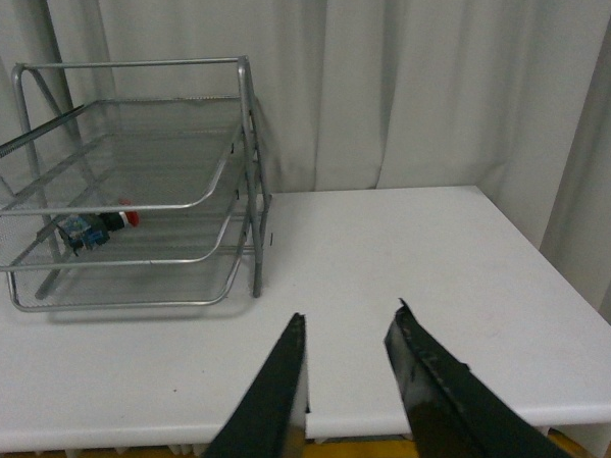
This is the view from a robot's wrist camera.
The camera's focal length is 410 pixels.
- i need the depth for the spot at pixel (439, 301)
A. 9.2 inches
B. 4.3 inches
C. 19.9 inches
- C
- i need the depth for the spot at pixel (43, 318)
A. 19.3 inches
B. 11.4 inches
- A
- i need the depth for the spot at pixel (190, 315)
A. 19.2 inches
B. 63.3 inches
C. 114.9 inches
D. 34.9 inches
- A
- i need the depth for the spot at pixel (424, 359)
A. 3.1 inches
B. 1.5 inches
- A
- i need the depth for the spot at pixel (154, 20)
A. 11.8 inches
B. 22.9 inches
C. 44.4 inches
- B
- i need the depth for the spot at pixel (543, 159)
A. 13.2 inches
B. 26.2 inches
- B
